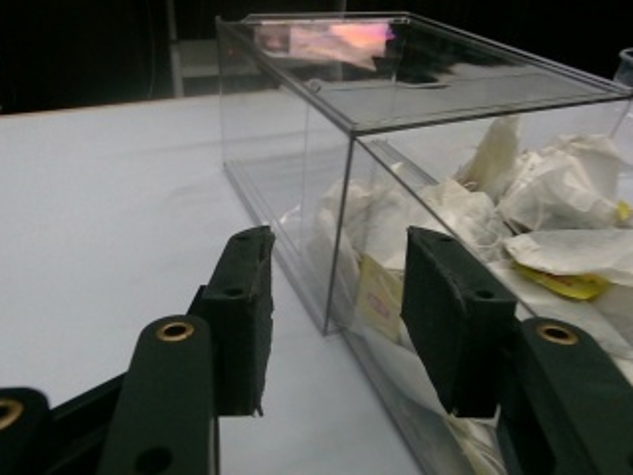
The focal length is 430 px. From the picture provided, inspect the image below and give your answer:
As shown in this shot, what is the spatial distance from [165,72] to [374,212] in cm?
189.0

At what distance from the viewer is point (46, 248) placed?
254mm

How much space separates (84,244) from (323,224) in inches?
6.32

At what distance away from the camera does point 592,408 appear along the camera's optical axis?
0.182 feet

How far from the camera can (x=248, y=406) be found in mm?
77

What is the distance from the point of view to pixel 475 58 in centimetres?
27.9

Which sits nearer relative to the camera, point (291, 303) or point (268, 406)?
point (268, 406)

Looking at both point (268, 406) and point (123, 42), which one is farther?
point (123, 42)

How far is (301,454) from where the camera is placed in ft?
0.564

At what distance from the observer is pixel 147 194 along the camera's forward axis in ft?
1.008

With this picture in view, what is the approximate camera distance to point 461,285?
0.259 ft

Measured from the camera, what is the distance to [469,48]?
0.283 meters

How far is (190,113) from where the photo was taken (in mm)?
430

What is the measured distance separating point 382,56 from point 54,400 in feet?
1.030

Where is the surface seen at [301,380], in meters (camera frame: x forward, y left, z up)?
(0.198, 0.007, -0.066)

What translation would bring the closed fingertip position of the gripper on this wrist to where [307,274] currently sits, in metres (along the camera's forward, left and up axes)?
(0.123, 0.010, -0.013)

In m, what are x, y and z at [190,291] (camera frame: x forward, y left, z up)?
(0.236, 0.070, -0.030)

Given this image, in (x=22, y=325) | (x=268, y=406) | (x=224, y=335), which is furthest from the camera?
(x=22, y=325)

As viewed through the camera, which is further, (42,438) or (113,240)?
(113,240)

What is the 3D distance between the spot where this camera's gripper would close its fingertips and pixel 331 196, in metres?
0.070

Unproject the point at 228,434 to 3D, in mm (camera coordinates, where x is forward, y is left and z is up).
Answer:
(176, 37, -82)

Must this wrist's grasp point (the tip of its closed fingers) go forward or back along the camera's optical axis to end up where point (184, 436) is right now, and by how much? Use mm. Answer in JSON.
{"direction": "back", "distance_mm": 65}

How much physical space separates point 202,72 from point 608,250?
1.937 meters

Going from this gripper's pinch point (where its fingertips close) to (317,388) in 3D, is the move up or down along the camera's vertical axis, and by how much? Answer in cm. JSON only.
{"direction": "down", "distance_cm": 6.2}

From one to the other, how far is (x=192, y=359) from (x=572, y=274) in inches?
5.73

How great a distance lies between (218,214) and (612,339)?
0.228m

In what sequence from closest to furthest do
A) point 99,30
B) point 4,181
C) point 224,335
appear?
point 224,335 → point 4,181 → point 99,30
